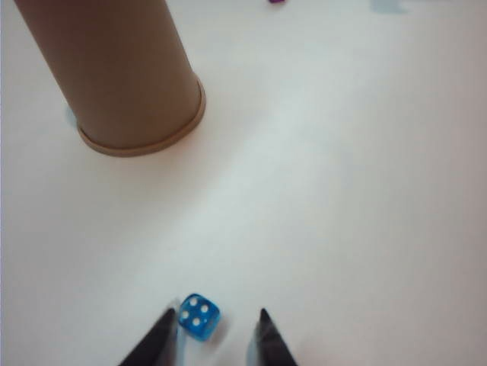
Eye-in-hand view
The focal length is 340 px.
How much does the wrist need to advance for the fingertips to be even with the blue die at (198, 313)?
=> 1.7 cm or so.
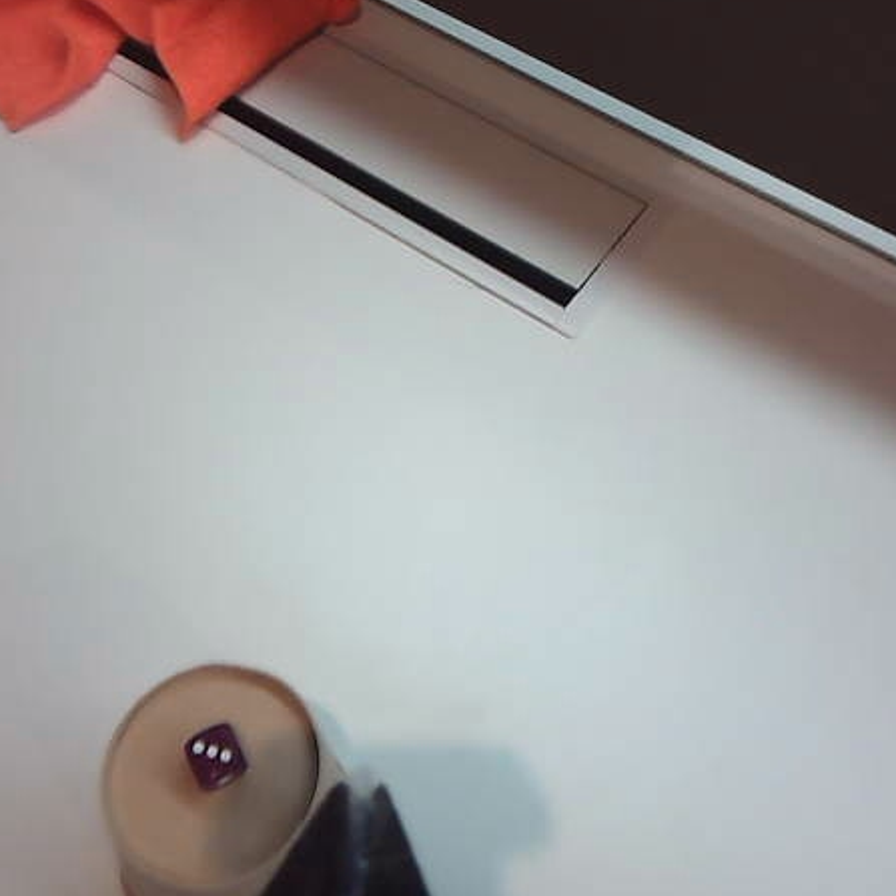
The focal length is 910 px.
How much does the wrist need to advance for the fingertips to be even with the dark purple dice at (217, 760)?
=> 8.3 cm or so.
